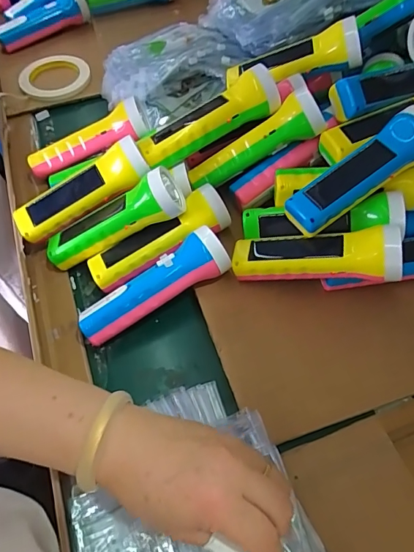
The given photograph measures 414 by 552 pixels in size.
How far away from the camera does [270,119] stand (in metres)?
0.45

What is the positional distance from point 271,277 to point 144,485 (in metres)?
0.24

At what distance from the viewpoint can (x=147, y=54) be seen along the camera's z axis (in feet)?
1.82

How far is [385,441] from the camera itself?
0.36 meters

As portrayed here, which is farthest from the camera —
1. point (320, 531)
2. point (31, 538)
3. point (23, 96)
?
point (23, 96)

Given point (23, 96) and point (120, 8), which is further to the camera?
point (120, 8)

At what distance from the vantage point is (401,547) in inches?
12.81

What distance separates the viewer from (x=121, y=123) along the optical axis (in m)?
0.50

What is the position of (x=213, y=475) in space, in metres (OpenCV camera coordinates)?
(0.004, 0.117, 0.241)

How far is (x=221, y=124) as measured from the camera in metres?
0.44

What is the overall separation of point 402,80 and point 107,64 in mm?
401

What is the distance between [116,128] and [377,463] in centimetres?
45.7

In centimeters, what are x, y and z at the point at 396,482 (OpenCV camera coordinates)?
(16.0, 17.5, 34.9)

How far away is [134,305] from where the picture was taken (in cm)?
41.0

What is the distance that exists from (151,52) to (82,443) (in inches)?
19.91

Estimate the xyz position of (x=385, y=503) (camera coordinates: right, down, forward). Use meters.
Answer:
(0.149, 0.189, 0.342)

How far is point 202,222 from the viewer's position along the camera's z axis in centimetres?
43.4

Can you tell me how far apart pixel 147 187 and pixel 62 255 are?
0.402ft

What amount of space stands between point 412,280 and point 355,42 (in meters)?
0.27

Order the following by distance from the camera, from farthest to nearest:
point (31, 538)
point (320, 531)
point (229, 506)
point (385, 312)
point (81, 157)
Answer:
point (81, 157)
point (385, 312)
point (320, 531)
point (31, 538)
point (229, 506)

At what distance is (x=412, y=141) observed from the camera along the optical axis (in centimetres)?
38.6

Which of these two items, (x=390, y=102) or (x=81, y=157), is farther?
(x=81, y=157)
